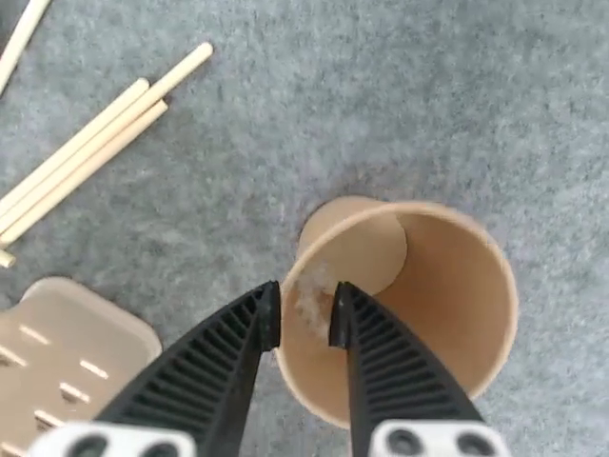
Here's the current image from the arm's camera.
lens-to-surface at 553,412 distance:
24.8 centimetres
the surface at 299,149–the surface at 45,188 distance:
11.9 centimetres
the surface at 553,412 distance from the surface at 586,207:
12.0 centimetres
